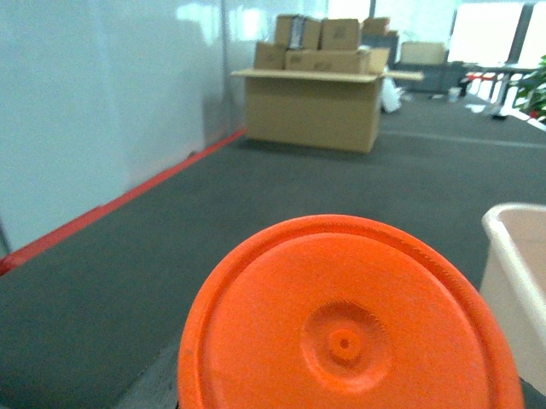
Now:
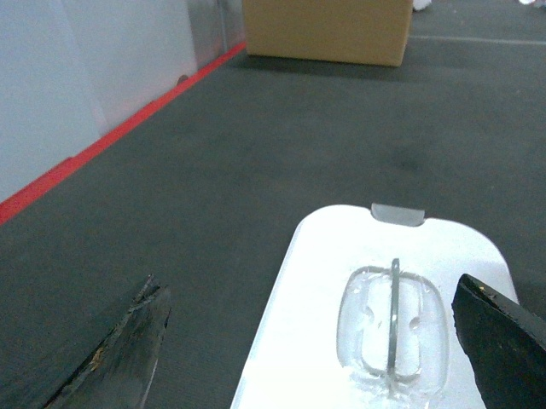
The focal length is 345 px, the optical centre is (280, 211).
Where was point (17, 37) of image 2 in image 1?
[82, 117]
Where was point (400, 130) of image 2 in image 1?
[363, 198]
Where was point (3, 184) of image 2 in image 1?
[49, 220]
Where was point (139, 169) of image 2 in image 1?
[155, 216]
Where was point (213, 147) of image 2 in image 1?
[215, 203]
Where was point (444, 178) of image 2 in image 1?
hidden
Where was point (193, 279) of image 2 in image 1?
[195, 288]
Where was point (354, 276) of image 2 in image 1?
hidden
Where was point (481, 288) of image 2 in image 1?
on the gripper
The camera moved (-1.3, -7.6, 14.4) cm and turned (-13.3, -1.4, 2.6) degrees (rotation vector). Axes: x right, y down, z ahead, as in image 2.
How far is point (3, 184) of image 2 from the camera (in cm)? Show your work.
In image 1: (49, 220)
Lens distortion: small
Corrected for the turn = (49, 220) rotated by (13.3, 1.4, -2.6) degrees = (56, 150)
Disparity in x = 56 - 3 = 53 px
Pixels from centre = 56 - 280 = -224 px
Depth = (focal length * move right - pixels from centre * move ahead) / disparity = (345 * (-1.3) - (-224) * 14.4) / 53 = (-448.5 - (-3225.6)) / 53 = 2777.1 / 53 = 52.4 cm
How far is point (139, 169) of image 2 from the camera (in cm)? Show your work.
In image 1: (155, 216)
Lens distortion: small
Corrected for the turn = (155, 216) rotated by (13.3, 1.4, -2.6) degrees = (160, 141)
Disparity in y = 141 - 169 = -28 px
Pixels from centre = 141 - 211 = -70 px
Depth = (focal length * move down - pixels from centre * move ahead) / disparity = (345 * (-7.6) - (-70) * 14.4) / (-28) = (-2622 - (-1008)) / (-28) = -1614 / (-28) = 57.6 cm
